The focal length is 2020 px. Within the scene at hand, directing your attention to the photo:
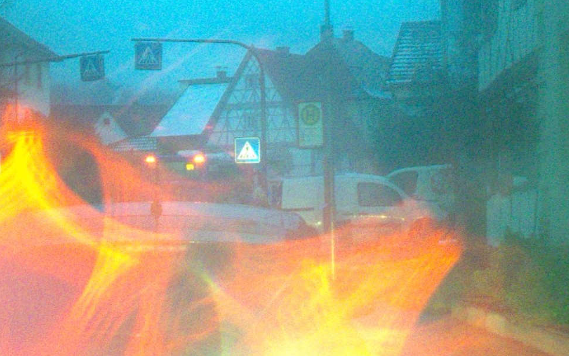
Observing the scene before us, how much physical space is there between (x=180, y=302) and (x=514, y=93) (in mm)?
22825

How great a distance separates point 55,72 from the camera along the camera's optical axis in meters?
70.1

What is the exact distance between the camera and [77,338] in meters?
6.40

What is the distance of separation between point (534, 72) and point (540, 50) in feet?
3.32

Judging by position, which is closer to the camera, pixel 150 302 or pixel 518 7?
pixel 150 302

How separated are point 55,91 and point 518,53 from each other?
1713 inches

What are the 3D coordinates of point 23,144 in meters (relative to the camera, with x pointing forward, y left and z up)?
(69.93, 9.09, 1.15)

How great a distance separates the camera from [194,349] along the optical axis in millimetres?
6436

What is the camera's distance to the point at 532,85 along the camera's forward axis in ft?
88.6

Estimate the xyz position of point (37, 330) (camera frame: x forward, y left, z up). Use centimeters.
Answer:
(656, 81, -50)

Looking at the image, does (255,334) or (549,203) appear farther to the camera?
(549,203)

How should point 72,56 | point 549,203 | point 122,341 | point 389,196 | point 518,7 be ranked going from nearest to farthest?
point 122,341
point 549,203
point 518,7
point 389,196
point 72,56

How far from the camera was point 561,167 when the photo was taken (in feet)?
71.3

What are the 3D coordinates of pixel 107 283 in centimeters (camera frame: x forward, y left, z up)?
(645, 57, -34)

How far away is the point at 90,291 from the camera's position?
6.48 meters

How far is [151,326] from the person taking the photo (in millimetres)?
6406

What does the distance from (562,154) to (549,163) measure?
3524 millimetres

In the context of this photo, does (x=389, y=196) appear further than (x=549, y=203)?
Yes

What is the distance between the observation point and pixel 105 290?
21.3ft

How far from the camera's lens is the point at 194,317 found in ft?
21.1

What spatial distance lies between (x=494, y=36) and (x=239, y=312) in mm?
26907

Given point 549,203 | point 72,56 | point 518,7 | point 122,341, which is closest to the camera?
point 122,341

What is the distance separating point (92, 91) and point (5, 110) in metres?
3.12
